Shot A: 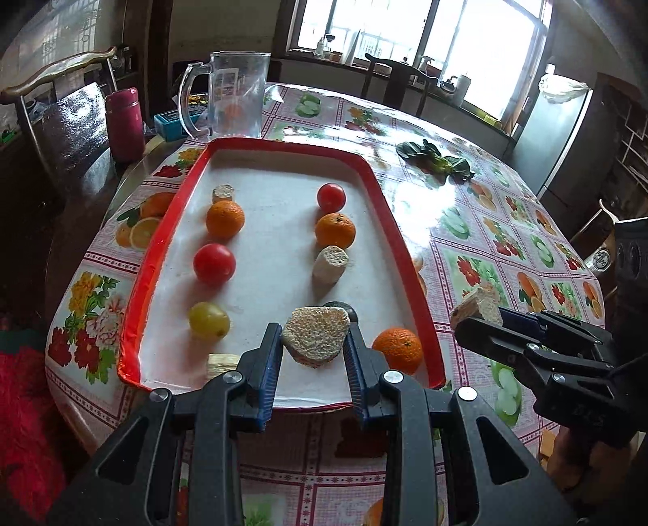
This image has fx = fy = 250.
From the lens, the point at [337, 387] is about 149 mm away.
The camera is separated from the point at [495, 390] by 159 mm.
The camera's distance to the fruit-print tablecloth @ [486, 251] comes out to 290 mm.
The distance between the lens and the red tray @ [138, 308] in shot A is 134 mm.
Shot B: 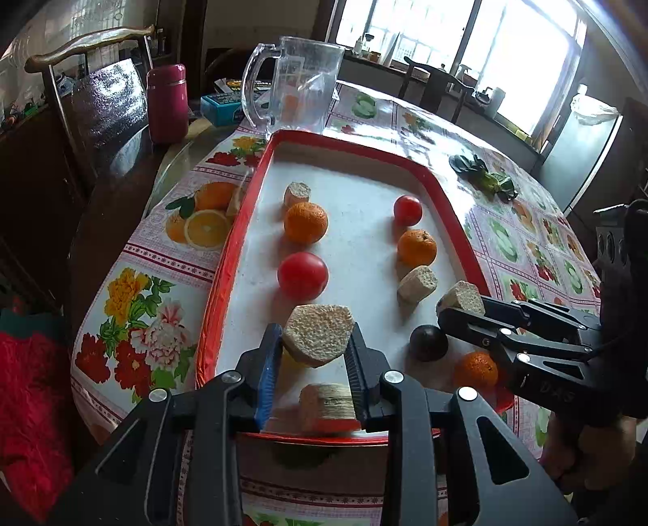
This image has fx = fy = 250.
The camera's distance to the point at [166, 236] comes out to 180 mm.
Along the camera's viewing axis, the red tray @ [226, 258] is 143 mm out.
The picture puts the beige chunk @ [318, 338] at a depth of 101 mm.
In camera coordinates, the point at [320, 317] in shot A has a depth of 108 mm.
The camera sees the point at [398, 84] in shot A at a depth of 1137 mm.
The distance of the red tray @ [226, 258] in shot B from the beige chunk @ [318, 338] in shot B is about 76 mm.
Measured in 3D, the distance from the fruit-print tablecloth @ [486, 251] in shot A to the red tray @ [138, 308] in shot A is 397 mm.
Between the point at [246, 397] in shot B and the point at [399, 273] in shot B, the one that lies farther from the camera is the point at [399, 273] in shot B.
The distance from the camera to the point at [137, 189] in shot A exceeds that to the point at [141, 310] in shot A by 105 mm.
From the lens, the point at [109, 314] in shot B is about 133 mm away.
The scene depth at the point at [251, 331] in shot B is 147 mm.
